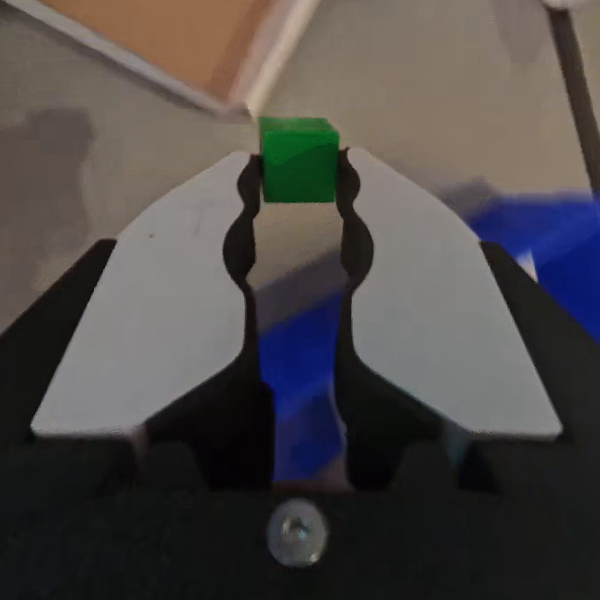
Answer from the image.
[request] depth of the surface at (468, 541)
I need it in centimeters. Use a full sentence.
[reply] Relative to the camera, the surface at (468, 541) sits at a depth of 5.5 centimeters.
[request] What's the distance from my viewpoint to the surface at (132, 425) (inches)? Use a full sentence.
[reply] Seen from the camera, the surface at (132, 425) lies at a depth of 2.7 inches.
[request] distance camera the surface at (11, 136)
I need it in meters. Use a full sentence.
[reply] The z-distance from the camera to the surface at (11, 136) is 0.249 meters.
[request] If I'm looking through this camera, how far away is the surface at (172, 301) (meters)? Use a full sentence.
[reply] The camera sees the surface at (172, 301) at a depth of 0.082 meters.
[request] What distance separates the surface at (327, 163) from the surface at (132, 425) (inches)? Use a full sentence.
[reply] The distance from the surface at (327, 163) to the surface at (132, 425) is 3.3 inches.
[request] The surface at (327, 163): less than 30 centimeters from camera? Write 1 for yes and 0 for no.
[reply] 1
